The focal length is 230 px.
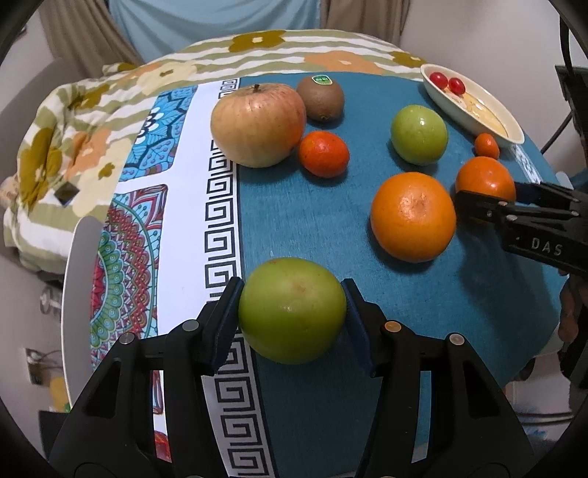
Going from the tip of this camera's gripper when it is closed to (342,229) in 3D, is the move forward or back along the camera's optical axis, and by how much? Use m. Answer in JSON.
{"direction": "forward", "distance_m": 0.026}

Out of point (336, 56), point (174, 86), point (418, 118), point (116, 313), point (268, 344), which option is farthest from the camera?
point (336, 56)

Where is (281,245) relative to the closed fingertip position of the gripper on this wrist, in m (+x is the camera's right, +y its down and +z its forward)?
(-0.007, -0.021, 0.020)

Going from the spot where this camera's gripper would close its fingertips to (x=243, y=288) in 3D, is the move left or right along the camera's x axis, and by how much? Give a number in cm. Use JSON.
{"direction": "left", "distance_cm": 2.3}

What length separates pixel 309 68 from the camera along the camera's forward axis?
633 millimetres

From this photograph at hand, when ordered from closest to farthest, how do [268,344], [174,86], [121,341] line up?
[121,341] < [268,344] < [174,86]

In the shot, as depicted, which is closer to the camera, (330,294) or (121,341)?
(121,341)

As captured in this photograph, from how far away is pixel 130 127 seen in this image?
0.547m

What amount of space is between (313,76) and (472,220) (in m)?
0.207

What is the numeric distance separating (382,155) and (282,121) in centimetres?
10.4

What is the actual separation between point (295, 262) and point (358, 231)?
7.4cm

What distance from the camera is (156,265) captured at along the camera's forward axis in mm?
142

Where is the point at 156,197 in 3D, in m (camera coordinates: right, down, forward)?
(-0.119, -0.024, 0.170)

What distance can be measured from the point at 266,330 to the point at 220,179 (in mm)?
133

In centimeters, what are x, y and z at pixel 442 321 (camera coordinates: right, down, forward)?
(10.3, 6.7, 12.1)

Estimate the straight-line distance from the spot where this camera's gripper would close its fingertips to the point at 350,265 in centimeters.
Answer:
4.1

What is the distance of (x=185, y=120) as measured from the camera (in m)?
0.221

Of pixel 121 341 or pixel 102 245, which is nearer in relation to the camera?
pixel 121 341

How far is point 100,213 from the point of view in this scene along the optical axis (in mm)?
376

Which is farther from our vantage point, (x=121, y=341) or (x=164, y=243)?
(x=164, y=243)

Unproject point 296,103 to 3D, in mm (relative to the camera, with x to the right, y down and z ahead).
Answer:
(3, -86, 144)

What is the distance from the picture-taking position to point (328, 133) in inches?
6.33

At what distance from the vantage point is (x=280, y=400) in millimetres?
103

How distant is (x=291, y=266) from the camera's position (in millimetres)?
96

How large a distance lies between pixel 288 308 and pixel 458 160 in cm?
23.8

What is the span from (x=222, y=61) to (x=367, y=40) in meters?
0.732

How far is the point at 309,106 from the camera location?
194 mm
